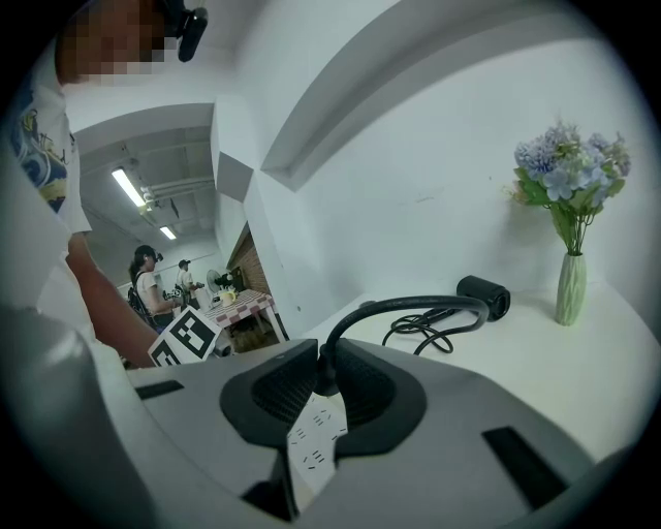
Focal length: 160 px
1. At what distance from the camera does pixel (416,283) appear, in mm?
Roughly 473 mm
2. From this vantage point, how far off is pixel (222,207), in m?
Roughly 2.194 m
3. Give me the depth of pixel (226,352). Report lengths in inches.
Roughly 7.4 in
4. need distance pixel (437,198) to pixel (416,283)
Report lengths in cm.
Roughly 26.7 cm
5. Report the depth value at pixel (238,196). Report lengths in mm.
Roughly 962 mm
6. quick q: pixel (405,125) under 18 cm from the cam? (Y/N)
N
